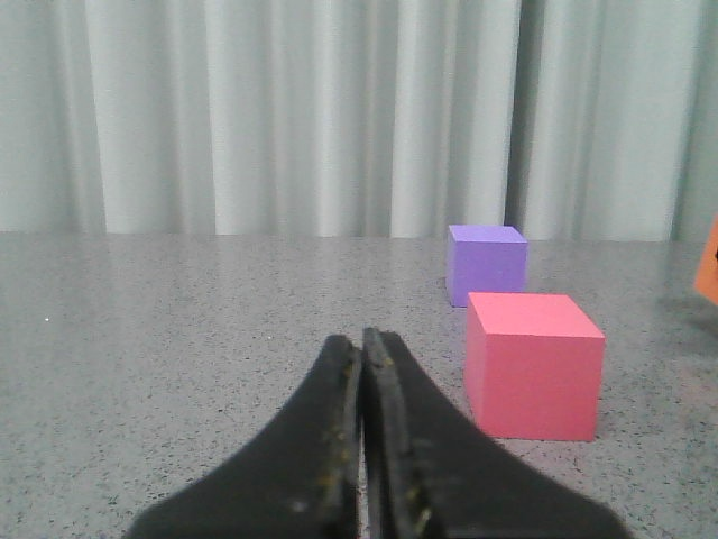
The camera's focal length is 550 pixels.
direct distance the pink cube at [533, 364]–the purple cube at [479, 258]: 193 millimetres.
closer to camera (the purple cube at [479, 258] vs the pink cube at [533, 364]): The pink cube.
